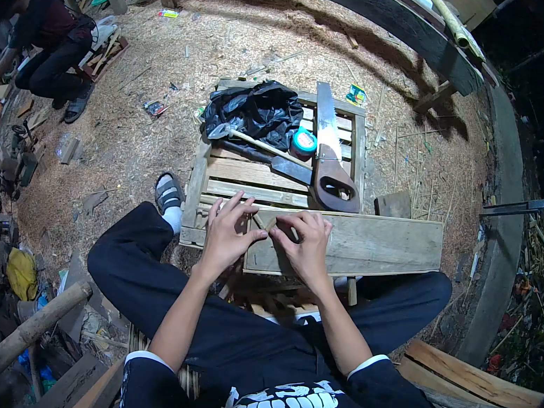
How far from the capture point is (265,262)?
415 mm

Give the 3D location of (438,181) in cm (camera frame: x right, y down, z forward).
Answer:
(98.0, -14.6, 98.7)

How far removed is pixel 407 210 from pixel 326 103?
0.71 meters

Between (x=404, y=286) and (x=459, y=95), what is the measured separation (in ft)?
6.09

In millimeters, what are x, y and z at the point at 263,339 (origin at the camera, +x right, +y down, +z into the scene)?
(-20, 309, 421)

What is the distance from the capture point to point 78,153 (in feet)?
2.48

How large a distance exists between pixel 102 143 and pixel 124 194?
12.68 inches

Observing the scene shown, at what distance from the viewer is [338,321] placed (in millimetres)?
336

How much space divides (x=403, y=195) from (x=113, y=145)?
55.43 inches

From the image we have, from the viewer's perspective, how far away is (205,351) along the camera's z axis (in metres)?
0.36

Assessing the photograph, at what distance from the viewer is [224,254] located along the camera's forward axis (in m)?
0.35

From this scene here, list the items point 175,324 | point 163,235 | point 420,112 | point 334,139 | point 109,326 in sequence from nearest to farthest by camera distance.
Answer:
1. point 175,324
2. point 334,139
3. point 163,235
4. point 109,326
5. point 420,112

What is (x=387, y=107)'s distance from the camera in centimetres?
97.9

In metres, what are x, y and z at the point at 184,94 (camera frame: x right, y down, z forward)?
(-0.400, -0.511, 0.847)

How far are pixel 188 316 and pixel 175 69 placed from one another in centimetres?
108.9

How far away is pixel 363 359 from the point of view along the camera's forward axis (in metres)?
0.31

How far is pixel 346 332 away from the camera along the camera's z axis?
12.99 inches

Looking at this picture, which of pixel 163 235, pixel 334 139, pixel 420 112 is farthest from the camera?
pixel 420 112

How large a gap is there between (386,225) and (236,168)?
35.8cm

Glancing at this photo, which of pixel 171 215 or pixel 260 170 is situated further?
pixel 171 215

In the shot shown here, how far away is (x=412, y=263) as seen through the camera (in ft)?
1.40

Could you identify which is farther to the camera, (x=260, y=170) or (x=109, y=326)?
(x=109, y=326)

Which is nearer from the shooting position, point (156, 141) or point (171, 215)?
point (171, 215)
